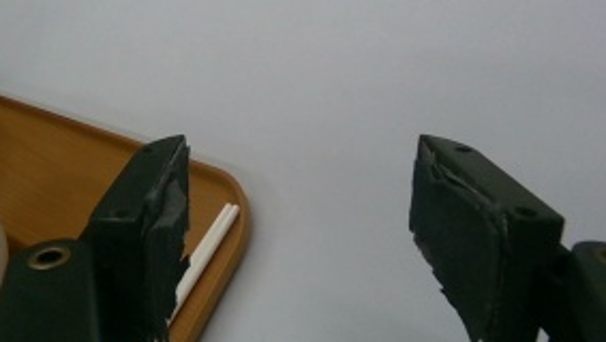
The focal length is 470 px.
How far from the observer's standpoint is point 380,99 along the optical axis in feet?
0.780

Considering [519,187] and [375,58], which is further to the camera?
[375,58]

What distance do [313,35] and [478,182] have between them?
0.218 meters

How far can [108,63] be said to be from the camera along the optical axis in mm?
354

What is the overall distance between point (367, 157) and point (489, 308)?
149mm

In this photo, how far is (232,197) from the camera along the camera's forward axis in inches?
9.15

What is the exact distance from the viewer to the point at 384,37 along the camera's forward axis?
0.258m

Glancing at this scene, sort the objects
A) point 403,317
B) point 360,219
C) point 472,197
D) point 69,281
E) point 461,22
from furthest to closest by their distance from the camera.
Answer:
1. point 461,22
2. point 360,219
3. point 403,317
4. point 472,197
5. point 69,281

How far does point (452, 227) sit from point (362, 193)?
0.127 metres

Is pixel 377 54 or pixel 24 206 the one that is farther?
pixel 24 206

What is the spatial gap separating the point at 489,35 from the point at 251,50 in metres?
0.139

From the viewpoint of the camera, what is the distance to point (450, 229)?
0.290 ft

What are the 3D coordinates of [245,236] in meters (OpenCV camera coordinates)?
(-0.027, 0.030, 0.216)

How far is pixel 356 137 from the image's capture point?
23.1 centimetres

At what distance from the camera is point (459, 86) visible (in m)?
0.225

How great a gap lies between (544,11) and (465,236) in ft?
0.629

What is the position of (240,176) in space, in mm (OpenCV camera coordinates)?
(-33, 3, 245)

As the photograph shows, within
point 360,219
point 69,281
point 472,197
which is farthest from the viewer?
point 360,219

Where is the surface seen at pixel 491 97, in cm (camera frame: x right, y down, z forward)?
(8.5, -3.4, 21.6)

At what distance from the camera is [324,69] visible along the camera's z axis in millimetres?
263

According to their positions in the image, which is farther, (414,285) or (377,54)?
(377,54)

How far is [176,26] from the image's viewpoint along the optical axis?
0.343 metres

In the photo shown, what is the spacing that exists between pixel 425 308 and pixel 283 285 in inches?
2.33
